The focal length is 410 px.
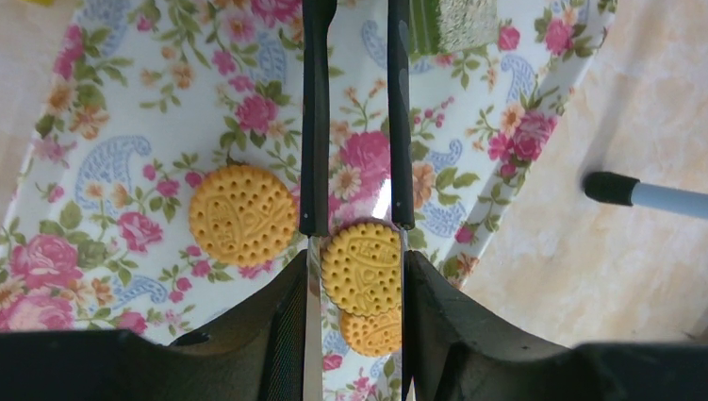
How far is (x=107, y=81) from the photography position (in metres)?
0.165

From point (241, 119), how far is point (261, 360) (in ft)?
0.455

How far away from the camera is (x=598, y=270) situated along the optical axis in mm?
284

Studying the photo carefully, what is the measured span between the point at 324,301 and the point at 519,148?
0.448 feet

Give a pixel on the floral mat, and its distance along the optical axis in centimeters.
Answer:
(95, 200), 17.7 centimeters

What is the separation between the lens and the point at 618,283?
0.295 metres

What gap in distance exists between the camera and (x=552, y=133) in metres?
0.238

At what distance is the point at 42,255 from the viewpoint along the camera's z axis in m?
0.178

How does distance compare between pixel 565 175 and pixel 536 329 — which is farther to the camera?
pixel 536 329

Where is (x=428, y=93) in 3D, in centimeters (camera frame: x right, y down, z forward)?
(3.7, -5.3, 20.4)

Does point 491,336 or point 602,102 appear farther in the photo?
point 602,102

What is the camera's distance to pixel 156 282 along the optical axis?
0.641ft

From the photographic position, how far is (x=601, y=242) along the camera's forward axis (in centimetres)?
27.7

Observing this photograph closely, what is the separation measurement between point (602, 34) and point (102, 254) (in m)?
0.266

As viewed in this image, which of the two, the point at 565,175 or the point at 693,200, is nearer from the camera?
the point at 693,200

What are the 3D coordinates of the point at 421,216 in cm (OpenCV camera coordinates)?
(3.8, 0.9, 22.5)

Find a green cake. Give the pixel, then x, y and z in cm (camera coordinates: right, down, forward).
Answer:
(450,15), at (3.9, -7.4, 16.4)

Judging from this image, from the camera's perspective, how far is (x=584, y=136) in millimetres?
245

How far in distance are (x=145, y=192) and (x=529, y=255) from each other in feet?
0.738
